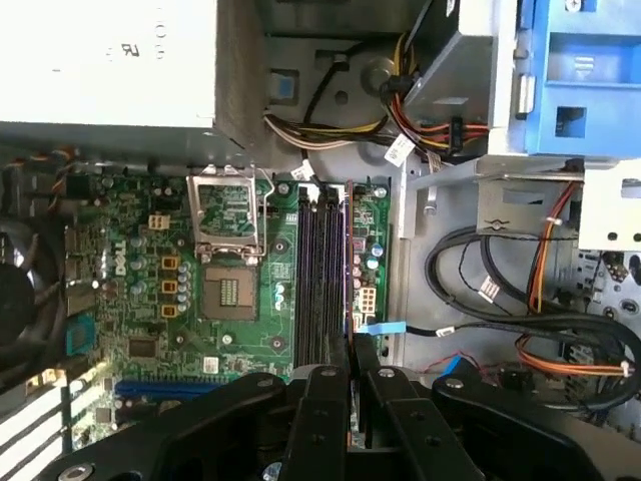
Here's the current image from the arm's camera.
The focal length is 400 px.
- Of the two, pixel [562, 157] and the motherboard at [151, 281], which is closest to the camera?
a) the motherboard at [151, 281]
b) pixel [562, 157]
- b)
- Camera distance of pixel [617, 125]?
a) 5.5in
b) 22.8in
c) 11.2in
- a)
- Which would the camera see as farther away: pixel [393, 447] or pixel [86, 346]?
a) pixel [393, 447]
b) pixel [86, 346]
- b)
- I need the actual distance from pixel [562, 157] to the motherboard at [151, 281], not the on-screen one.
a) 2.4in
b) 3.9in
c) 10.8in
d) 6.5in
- c)
